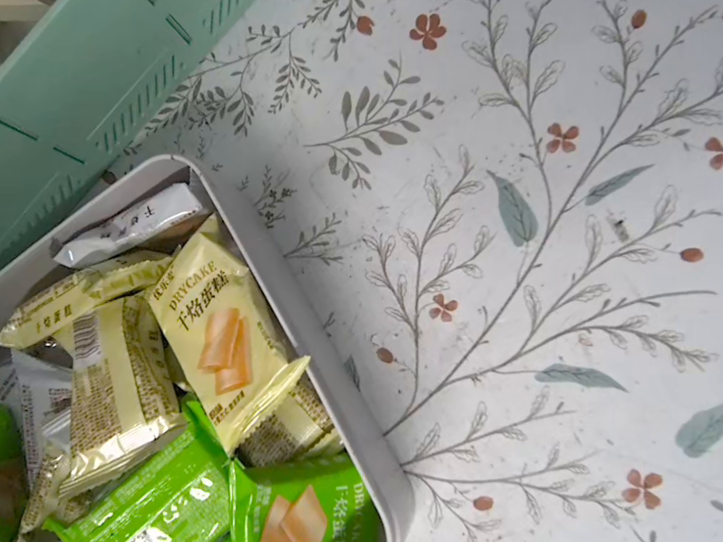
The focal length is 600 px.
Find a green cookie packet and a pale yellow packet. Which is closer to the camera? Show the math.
Green cookie packet: at (308, 525), depth ≈ 24.0 cm
Pale yellow packet: at (45, 317), depth ≈ 27.0 cm
Comparison: 24.0 < 27.0
Answer: green cookie packet
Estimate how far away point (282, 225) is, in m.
0.30
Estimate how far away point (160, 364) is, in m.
0.27
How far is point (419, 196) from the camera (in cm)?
28.6
